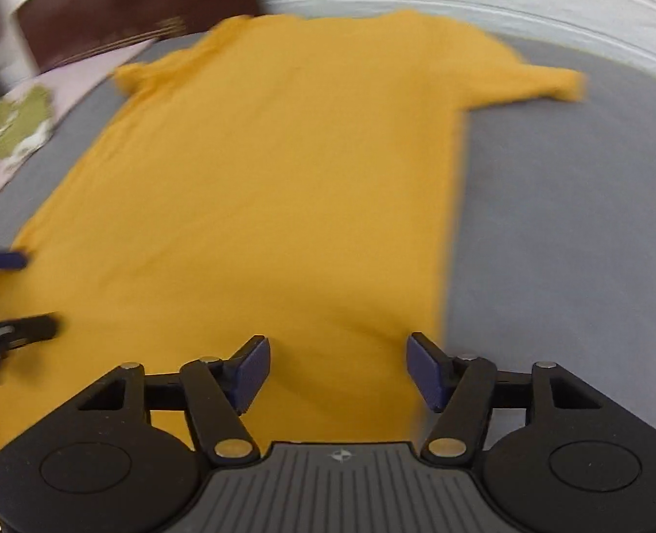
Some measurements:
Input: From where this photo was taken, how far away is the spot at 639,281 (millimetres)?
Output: 152 mm.
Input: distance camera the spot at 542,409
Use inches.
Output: 2.5 in.
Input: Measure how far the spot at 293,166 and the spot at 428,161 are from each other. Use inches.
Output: 3.5 in.
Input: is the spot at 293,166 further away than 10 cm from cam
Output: Yep.
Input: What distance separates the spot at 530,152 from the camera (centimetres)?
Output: 21.9 cm.
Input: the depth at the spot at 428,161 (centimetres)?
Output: 21.9 cm.
